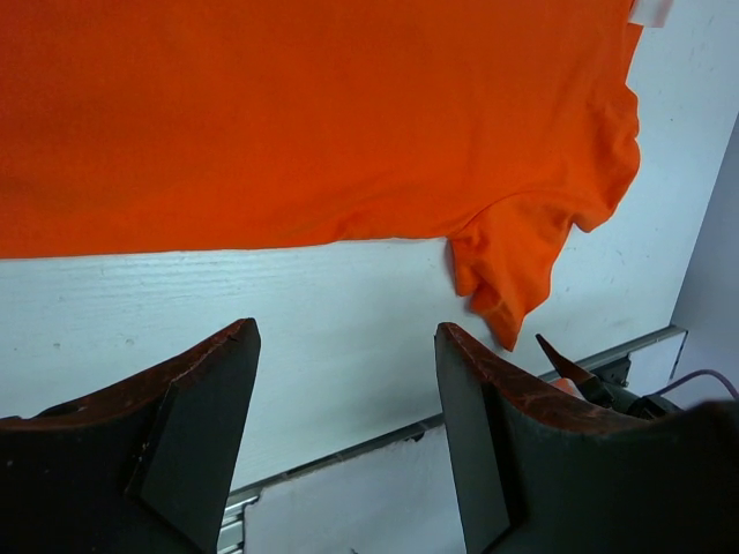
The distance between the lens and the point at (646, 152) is fifty-one centimetres.
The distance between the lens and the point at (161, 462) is eight centimetres.
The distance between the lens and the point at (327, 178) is twenty-nine centimetres.
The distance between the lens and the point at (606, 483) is five centimetres.
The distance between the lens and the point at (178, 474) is nine centimetres.
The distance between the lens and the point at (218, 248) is twenty-seven centimetres.
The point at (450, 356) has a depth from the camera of twelve centimetres.
